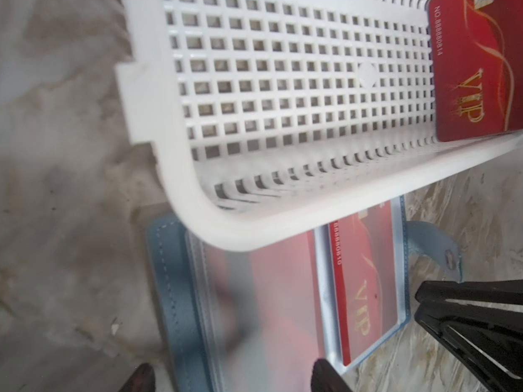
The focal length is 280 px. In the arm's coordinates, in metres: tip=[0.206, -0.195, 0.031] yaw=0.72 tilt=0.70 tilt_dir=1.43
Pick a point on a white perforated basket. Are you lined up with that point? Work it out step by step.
White perforated basket: at (276, 82)
Where the gripper would land if lowered vertically: (205, 358)
Gap right in the picture ≈ 0.034 m
Gap up in the picture ≈ 0.105 m
Picture right, in the arm's axes = (cos(yaw), sin(yaw)) = (cos(0.72), sin(0.72)) = (0.752, 0.659)
Picture up, in the arm's axes = (-sin(yaw), cos(yaw)) = (-0.659, 0.752)
Move = gap right × picture right + gap up × picture up = 0.034 × (0.752, 0.659) + 0.105 × (-0.659, 0.752) = (-0.044, 0.101) m
Goal = tip + move = (0.206, -0.195) + (-0.044, 0.101) = (0.162, -0.094) m
Distance to move = √((-0.044)² + 0.101²) = 0.110 m
Lined up (within 0.02 m)? 0.110 ≥ 0.02, so no
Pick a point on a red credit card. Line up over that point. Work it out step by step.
Red credit card: at (494, 19)
Where the gripper would land if lowered vertically: (205, 358)
Gap right in the picture ≈ 0.173 m
Gap up in the picture ≈ 0.157 m
Picture right, in the arm's axes = (cos(yaw), sin(yaw)) = (cos(0.72), sin(0.72)) = (0.752, 0.659)
Picture up, in the arm's axes = (-sin(yaw), cos(yaw)) = (-0.659, 0.752)
Move = gap right × picture right + gap up × picture up = 0.173 × (0.752, 0.659) + 0.157 × (-0.659, 0.752) = (0.027, 0.232) m
Goal = tip + move = (0.206, -0.195) + (0.027, 0.232) = (0.233, 0.037) m
Distance to move = √(0.027² + 0.232²) = 0.234 m
Lined up to begin with (within 0.02 m)? 0.234 ≥ 0.02, so no
